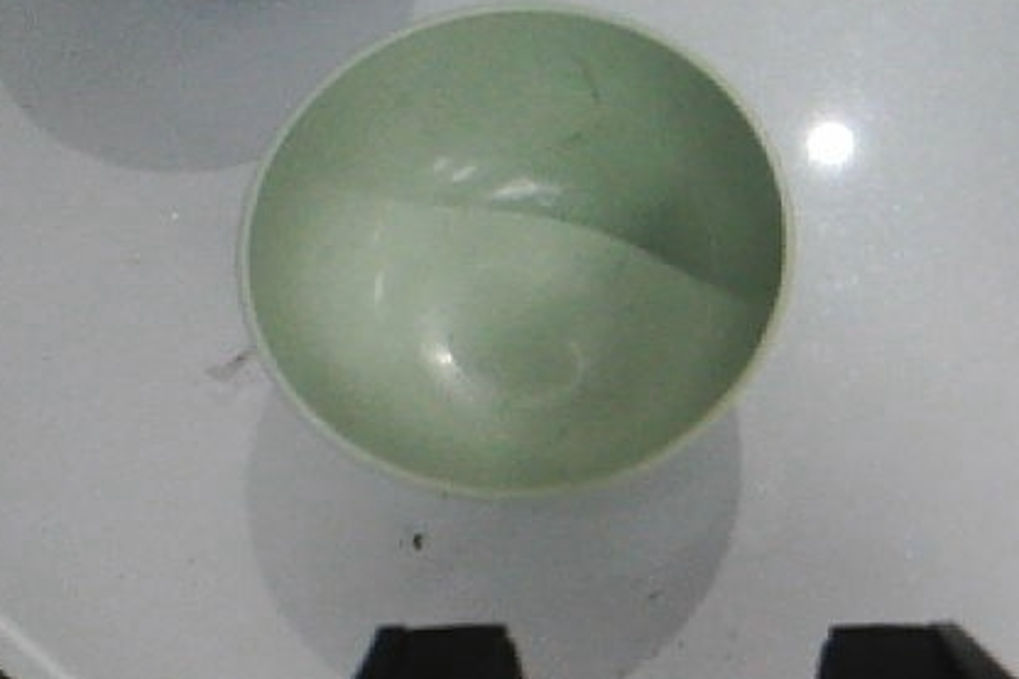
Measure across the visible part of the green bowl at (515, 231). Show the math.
True size ~ 12.8 cm
Edges: (240, 271), (785, 229)
Size in pixels = sqrt((785 - 240)**2 + (271 - 229)**2) = 547 px
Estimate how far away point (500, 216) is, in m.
0.344
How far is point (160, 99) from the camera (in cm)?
37.3
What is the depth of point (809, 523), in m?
0.327
